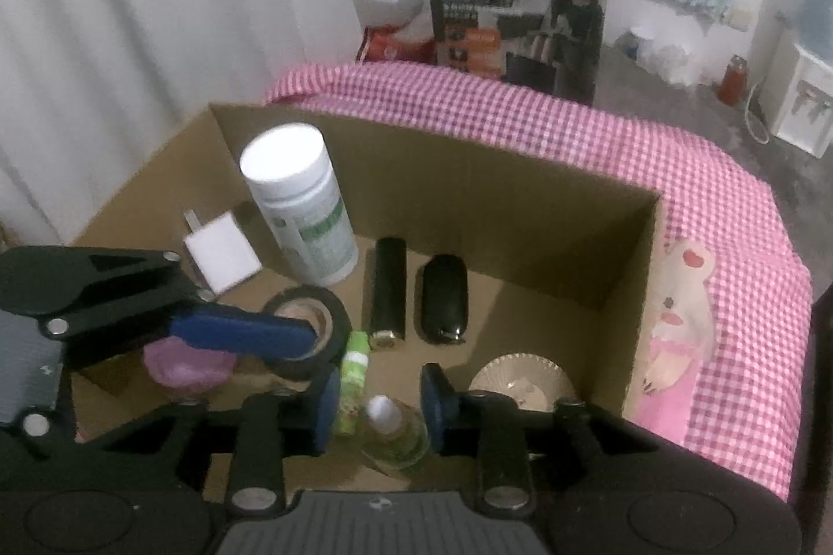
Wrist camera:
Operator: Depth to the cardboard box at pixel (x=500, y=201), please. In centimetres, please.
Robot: approximately 23.3 cm
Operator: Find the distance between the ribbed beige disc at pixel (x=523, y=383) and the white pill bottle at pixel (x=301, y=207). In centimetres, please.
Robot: approximately 15.3 cm
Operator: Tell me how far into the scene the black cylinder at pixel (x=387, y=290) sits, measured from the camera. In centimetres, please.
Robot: approximately 27.9 cm
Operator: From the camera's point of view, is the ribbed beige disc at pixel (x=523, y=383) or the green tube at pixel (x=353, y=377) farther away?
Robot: the green tube
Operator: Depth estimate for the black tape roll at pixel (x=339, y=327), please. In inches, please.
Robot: approximately 10.6 in
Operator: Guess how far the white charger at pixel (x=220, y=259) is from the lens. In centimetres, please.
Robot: approximately 29.2 cm
